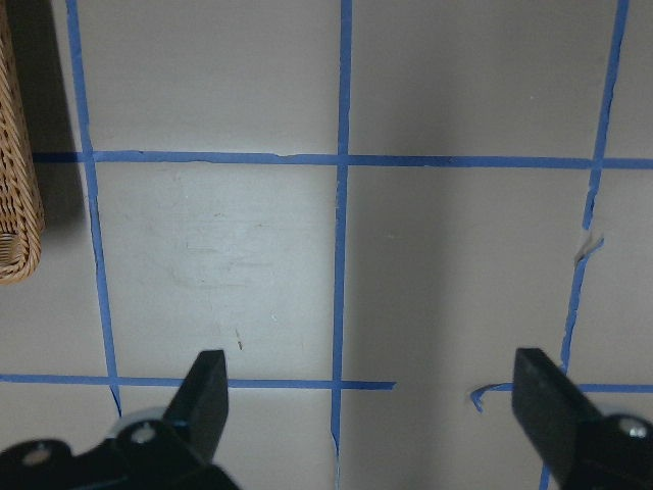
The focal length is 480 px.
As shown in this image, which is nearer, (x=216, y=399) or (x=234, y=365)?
(x=216, y=399)

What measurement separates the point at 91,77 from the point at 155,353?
0.275m

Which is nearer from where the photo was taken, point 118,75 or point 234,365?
point 118,75

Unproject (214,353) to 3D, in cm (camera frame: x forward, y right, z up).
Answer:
(13.7, -3.4, -3.2)

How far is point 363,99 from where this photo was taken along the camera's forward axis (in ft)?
1.408

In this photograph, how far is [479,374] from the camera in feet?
1.650

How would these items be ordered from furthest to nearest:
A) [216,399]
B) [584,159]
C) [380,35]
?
[584,159], [380,35], [216,399]

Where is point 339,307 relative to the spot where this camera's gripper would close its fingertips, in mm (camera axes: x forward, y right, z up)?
(324, -7, -27)

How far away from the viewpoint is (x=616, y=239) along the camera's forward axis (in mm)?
463

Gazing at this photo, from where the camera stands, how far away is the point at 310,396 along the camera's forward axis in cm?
51.1

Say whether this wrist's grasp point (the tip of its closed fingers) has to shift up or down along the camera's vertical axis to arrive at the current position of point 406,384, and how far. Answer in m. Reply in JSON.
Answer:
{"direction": "down", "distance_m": 0.111}

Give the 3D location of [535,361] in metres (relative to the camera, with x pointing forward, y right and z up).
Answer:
(0.131, 0.055, -0.033)

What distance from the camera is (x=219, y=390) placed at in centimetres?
13.6

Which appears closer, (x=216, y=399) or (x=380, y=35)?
(x=216, y=399)

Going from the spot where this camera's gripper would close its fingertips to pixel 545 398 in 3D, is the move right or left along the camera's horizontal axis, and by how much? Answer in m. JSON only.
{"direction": "right", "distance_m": 0.042}

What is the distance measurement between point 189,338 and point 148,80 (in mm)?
253

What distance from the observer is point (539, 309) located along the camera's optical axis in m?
0.483

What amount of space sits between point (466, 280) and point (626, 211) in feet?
0.538

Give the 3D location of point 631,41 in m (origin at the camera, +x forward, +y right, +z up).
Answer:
(0.416, 0.259, 0.177)

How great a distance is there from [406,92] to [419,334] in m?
0.238

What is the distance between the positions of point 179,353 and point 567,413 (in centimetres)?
45.1

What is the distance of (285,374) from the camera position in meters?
0.504

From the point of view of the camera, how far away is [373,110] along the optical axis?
43.2 centimetres

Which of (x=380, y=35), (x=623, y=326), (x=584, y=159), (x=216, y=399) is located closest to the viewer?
(x=216, y=399)

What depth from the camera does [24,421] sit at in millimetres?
520

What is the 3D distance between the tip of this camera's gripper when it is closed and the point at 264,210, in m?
0.315

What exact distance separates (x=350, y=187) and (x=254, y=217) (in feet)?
0.316
